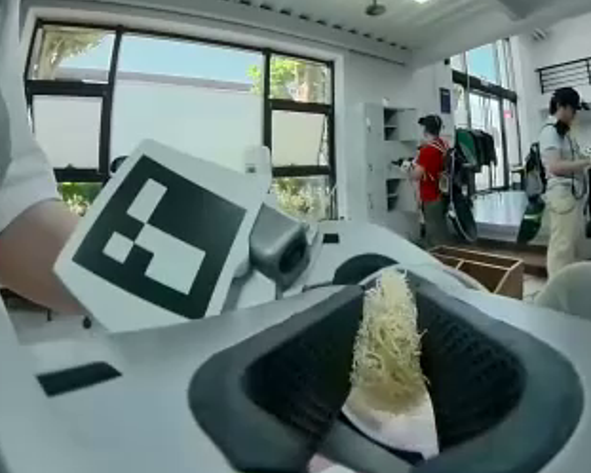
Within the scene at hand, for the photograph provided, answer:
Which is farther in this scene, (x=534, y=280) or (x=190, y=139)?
(x=190, y=139)

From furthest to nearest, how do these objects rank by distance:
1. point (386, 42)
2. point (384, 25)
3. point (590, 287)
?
point (386, 42)
point (384, 25)
point (590, 287)

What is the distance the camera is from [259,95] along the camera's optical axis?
3256mm

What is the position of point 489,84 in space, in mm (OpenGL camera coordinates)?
(3254, 2502, -3658)

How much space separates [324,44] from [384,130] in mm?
1353

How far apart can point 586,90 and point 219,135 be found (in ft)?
18.637

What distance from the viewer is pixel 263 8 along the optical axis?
8.566ft

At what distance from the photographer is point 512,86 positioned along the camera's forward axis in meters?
3.537

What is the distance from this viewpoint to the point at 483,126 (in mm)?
3977

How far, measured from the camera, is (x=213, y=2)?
243.7cm

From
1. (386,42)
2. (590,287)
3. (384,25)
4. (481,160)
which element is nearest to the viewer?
(590,287)

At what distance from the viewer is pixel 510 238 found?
8.795ft

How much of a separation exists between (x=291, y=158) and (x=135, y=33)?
229.0cm

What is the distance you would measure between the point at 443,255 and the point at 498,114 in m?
5.074

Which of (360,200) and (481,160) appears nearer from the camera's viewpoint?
(360,200)

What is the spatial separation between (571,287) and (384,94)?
12.242ft

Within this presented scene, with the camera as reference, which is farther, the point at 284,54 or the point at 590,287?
the point at 284,54

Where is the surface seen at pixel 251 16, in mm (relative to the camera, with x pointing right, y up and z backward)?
(-633, 2278, -2599)

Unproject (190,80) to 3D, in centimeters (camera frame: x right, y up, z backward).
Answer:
(-125.5, 161.6, -296.6)

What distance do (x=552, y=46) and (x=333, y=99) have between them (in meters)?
4.062

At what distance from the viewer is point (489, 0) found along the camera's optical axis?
164.0 centimetres

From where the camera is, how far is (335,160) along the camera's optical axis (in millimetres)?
3723

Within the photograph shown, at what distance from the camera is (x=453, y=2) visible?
204.8cm
